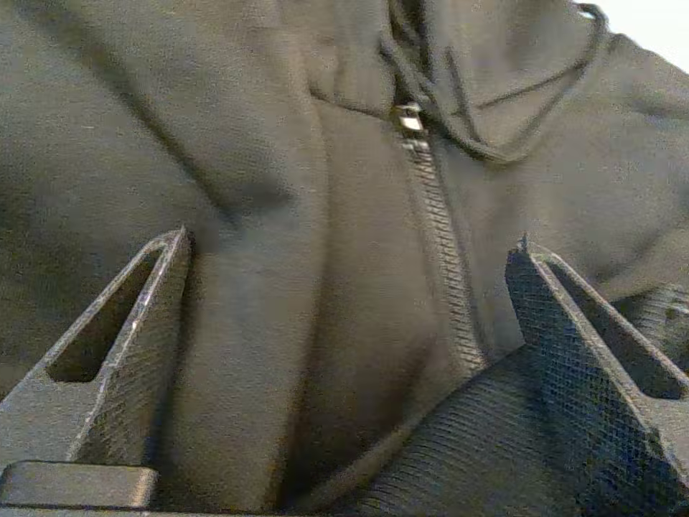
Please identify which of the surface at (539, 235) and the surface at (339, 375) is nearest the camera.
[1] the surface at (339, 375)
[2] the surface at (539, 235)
[1] the surface at (339, 375)
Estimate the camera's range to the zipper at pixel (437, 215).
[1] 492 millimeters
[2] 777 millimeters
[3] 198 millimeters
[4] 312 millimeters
[3] 198 millimeters
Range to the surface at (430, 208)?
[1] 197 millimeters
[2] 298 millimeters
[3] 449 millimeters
[1] 197 millimeters
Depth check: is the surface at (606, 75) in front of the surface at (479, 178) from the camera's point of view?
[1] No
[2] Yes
[1] No
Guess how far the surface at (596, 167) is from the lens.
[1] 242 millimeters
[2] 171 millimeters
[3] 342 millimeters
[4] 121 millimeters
[1] 242 millimeters
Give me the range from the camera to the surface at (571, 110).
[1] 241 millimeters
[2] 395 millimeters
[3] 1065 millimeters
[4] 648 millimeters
[1] 241 millimeters
